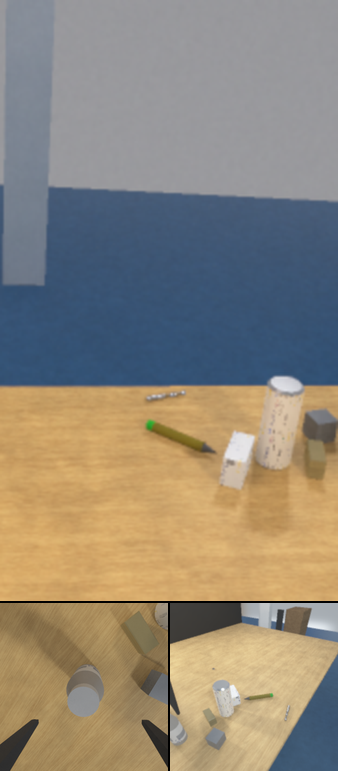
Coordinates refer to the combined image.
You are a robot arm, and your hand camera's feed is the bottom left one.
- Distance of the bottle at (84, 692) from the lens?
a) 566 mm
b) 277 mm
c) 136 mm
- c
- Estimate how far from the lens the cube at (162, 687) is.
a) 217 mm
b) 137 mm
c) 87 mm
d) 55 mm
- a
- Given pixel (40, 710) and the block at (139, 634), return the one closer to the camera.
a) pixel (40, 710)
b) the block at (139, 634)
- b
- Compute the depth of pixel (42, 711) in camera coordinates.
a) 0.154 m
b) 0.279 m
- b
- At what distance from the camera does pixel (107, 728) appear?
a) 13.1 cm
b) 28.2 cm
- b
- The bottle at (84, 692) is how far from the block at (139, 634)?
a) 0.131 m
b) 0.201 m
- a
